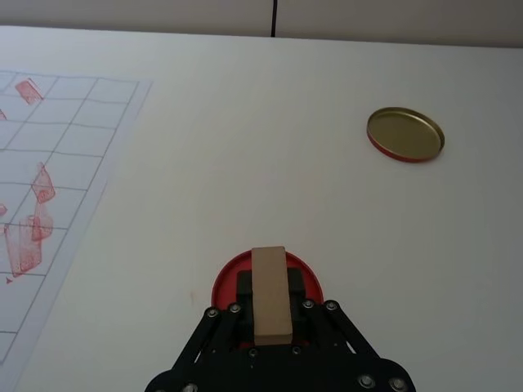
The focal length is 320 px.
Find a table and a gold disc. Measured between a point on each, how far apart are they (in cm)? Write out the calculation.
Table: at (246, 156), depth ~ 27.0 cm
Gold disc: at (406, 135), depth ~ 29.2 cm
Offset across the image ~ 14.7 cm
Depth offset = 29.2 - 27.0 = 2.2 cm
Total distance = sqrt(offset across the image**2 + depth offset**2) = sqrt(14.7**2 + 2.2**2) = 14.9 cm
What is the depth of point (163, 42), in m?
0.352
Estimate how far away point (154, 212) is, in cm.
23.9
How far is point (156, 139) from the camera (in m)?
0.274
